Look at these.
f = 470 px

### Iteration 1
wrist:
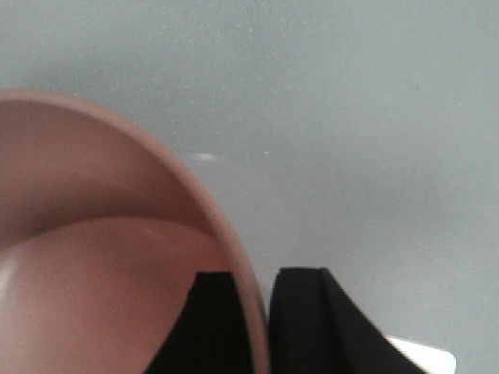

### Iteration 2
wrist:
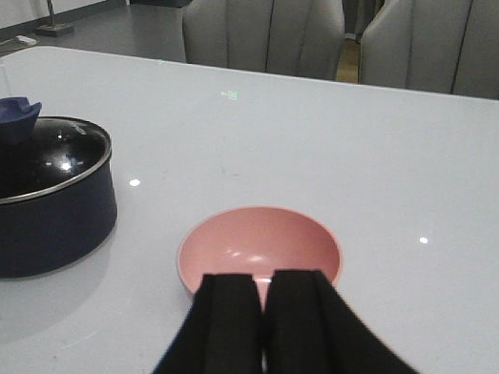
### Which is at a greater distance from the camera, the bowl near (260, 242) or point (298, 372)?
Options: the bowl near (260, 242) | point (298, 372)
the bowl near (260, 242)

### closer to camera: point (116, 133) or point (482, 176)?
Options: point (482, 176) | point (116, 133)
point (482, 176)

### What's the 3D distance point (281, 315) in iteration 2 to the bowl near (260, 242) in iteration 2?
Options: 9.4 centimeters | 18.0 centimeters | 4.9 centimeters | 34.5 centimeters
34.5 centimeters

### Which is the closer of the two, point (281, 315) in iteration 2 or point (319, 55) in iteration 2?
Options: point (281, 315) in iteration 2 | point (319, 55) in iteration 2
point (281, 315) in iteration 2

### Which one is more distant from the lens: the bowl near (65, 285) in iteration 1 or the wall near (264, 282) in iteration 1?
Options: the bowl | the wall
the wall

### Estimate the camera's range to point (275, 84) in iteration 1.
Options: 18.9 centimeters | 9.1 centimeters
18.9 centimeters

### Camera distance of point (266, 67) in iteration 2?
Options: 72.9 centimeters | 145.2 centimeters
145.2 centimeters

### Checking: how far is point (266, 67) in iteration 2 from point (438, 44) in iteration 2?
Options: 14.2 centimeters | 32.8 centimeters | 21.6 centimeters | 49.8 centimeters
49.8 centimeters

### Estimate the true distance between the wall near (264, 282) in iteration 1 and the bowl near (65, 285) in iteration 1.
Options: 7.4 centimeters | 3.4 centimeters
7.4 centimeters

